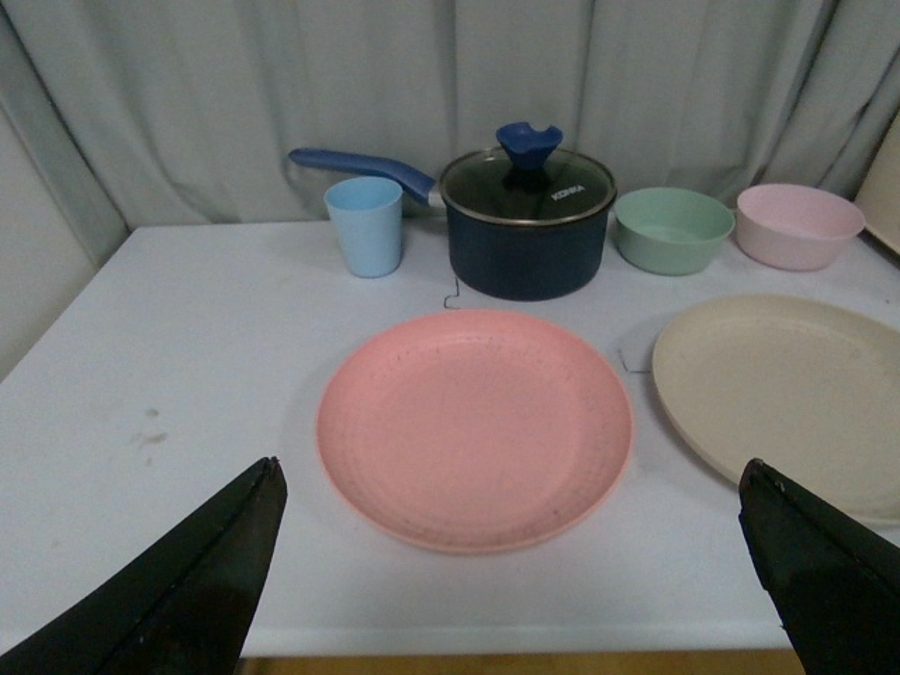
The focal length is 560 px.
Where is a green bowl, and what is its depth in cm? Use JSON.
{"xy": [648, 214], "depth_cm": 62.8}
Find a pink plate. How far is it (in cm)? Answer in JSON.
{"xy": [476, 428], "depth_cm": 42.8}
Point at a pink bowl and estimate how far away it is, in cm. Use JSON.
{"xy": [774, 235], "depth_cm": 55.6}
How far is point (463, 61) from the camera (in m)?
0.531
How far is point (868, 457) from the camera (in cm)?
38.4
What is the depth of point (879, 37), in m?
0.521
